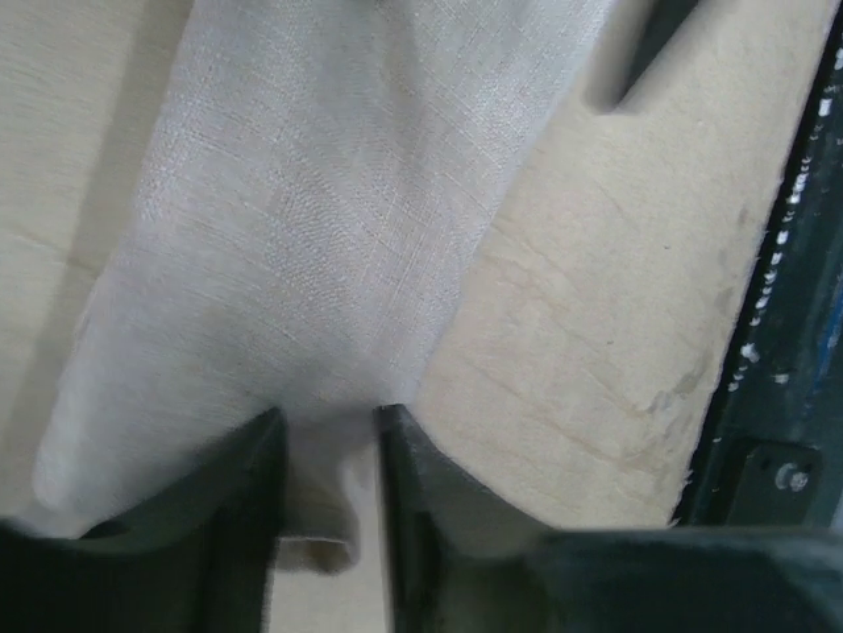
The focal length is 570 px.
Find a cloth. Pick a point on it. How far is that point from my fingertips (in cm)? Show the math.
Where the fingertips would meet: at (339, 418), depth ≈ 14.8 cm
Cloth: at (354, 112), depth ≈ 14.2 cm
Forward = object depth - fingertip depth = 14.2 - 14.8 = -0.6 cm
Right of the fingertips ≈ 0.4 cm
Down from the fingertips ≈ -7.8 cm
Distance = √(forward² + right² + down²) = √((-0.6)² + 0.4² + (-7.8)²) = 7.8 cm
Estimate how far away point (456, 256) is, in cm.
17.1
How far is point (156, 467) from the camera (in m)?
0.142
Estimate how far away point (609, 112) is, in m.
0.192
